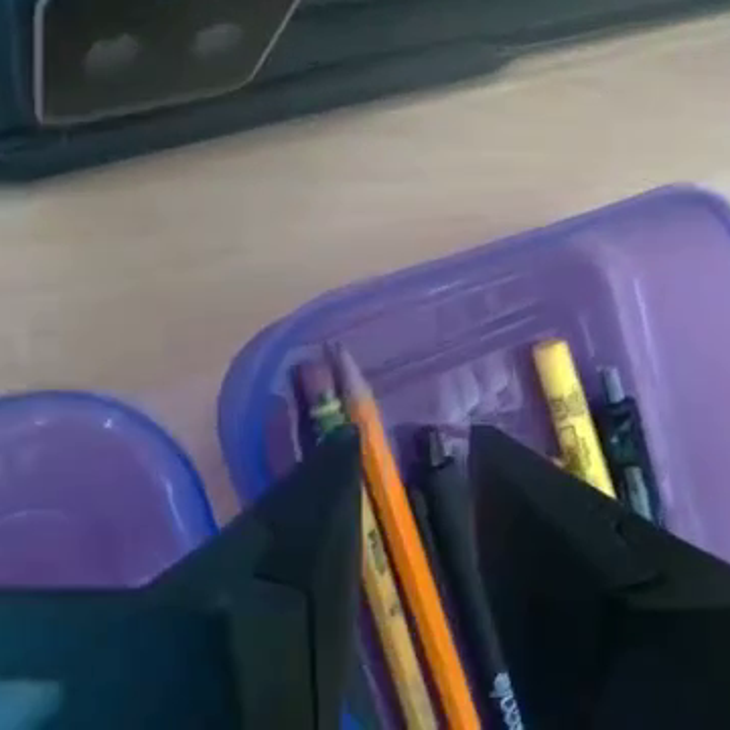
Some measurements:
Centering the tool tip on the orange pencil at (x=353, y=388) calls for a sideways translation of 10mm left.
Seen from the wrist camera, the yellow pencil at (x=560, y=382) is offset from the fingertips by 43mm right.
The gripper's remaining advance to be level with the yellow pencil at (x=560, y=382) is 61mm.
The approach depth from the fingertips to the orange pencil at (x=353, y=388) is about 40mm.
